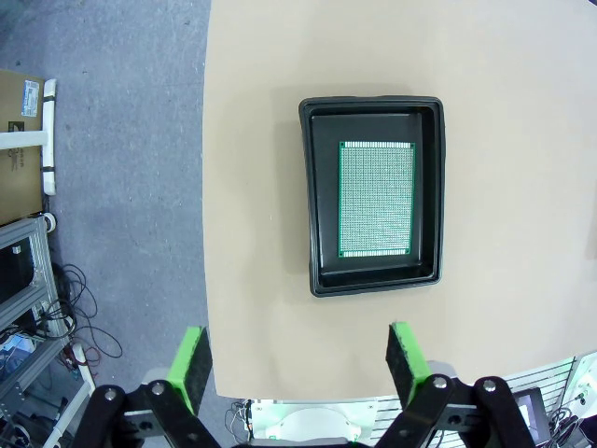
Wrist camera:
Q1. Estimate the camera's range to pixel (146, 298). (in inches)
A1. approx. 51 inches

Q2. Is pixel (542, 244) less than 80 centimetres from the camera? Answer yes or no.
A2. yes

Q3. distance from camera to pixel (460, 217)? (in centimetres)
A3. approx. 35 centimetres

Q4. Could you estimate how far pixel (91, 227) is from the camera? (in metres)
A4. approx. 1.22 metres

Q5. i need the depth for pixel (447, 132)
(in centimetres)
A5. approx. 32 centimetres

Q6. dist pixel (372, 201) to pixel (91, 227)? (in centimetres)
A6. approx. 129 centimetres

